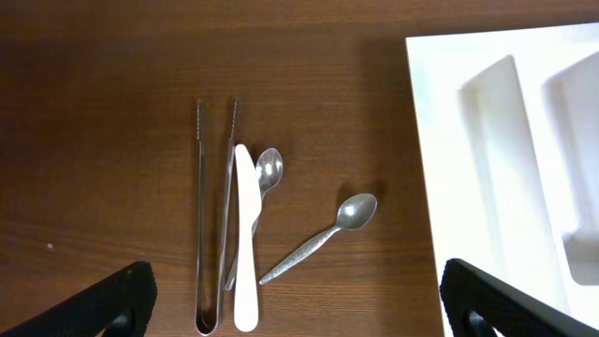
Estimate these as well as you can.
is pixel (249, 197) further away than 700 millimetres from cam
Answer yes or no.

no

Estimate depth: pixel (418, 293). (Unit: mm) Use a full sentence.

In this image, the depth of pixel (418, 293) is roughly 273 millimetres.

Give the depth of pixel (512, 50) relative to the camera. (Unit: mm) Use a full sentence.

In camera coordinates, pixel (512, 50) has a depth of 269 millimetres.

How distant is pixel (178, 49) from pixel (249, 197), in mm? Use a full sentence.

The actual distance between pixel (249, 197) and pixel (178, 49) is close to 200 millimetres.

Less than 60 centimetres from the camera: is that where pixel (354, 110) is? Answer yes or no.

yes

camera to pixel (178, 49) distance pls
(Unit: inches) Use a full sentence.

The range from the camera to pixel (178, 49) is 13.9 inches.

